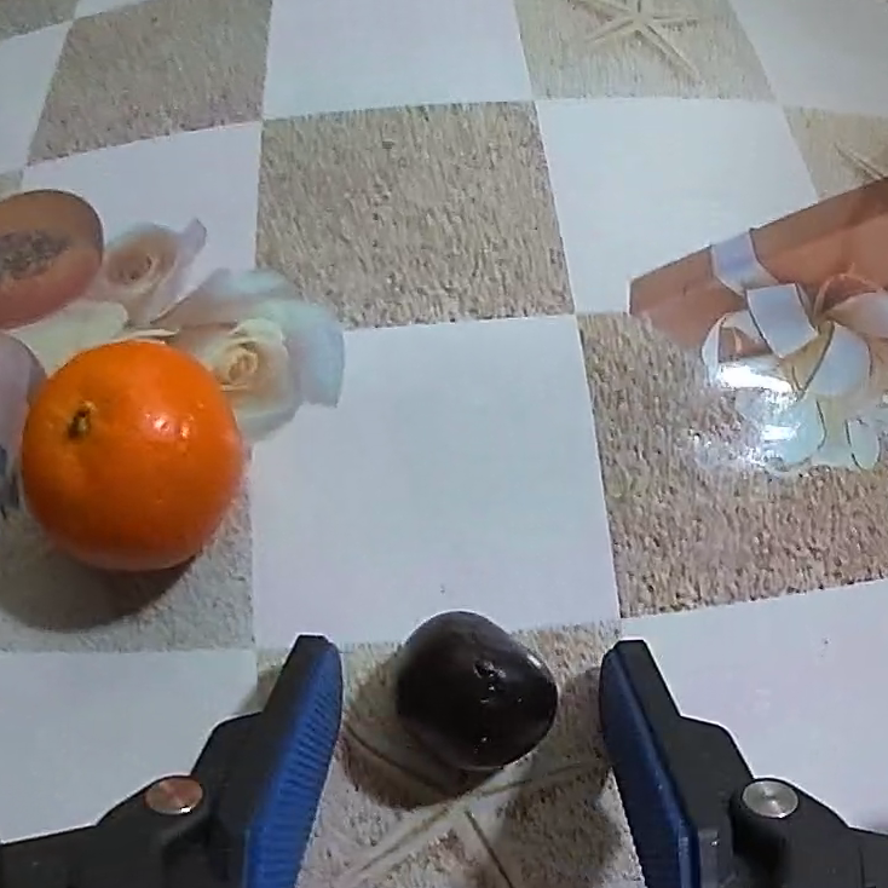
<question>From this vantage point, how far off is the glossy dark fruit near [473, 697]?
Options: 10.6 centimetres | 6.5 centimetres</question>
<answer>10.6 centimetres</answer>
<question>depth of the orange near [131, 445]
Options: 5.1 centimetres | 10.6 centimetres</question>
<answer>10.6 centimetres</answer>
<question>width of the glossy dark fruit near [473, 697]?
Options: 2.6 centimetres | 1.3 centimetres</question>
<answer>2.6 centimetres</answer>
